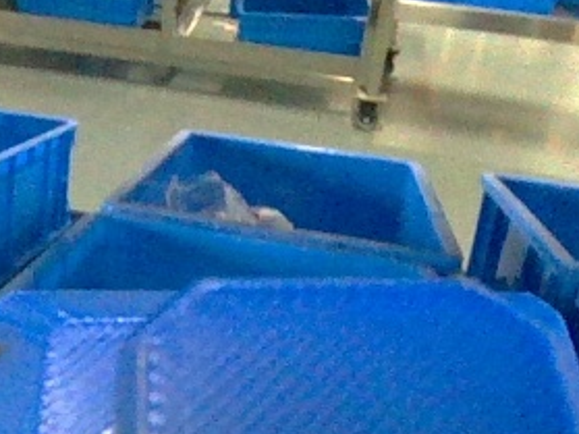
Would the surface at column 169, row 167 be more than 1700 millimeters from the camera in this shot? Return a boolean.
false
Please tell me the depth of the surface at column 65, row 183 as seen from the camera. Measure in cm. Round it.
125 centimeters.
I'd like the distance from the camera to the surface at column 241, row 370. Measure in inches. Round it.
Maybe 3 inches.
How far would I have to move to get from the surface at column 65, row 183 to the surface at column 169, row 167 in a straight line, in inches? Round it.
Best guess: 9 inches.
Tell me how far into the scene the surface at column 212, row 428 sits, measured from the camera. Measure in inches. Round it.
The camera is 3 inches from the surface at column 212, row 428.
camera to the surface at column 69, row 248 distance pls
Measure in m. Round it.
0.69 meters or so.
